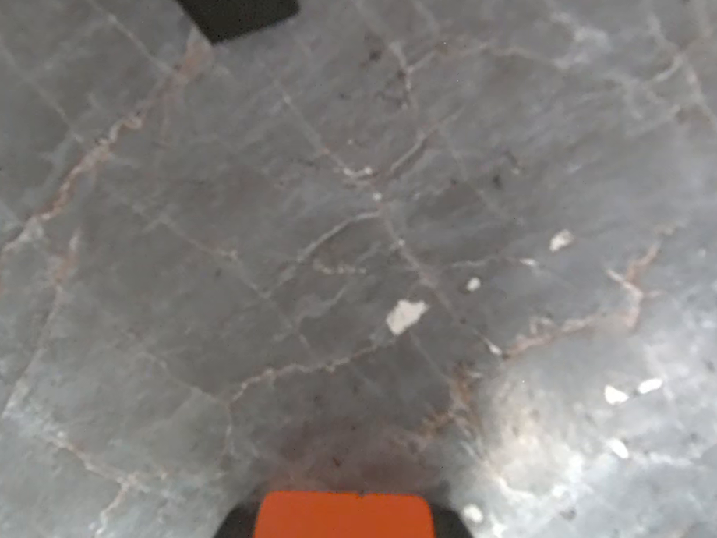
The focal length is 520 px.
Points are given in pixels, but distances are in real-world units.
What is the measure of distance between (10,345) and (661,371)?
0.108 metres

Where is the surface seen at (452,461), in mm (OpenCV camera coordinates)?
(16, 31, 94)

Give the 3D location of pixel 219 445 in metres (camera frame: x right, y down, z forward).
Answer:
(-0.025, 0.029, 0.094)

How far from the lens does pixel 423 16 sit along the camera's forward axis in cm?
7.0

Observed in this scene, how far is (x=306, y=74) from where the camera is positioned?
0.073m

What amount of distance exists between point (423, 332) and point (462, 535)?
3.1cm

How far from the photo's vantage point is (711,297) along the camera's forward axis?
0.272 ft

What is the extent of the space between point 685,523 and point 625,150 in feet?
0.213

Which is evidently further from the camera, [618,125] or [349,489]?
[349,489]

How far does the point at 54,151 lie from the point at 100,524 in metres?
0.065

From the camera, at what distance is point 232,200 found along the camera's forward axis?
79mm

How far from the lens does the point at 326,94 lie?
74 millimetres

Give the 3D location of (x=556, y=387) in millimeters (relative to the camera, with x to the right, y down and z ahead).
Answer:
(33, 18, 89)

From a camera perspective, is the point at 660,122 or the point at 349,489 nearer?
the point at 660,122

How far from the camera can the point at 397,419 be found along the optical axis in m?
0.091

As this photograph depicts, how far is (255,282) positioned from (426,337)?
29 millimetres

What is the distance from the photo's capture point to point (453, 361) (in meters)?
0.088

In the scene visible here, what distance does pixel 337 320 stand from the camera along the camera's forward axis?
86 mm

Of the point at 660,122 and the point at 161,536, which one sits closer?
the point at 660,122

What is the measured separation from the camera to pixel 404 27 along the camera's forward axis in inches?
2.78
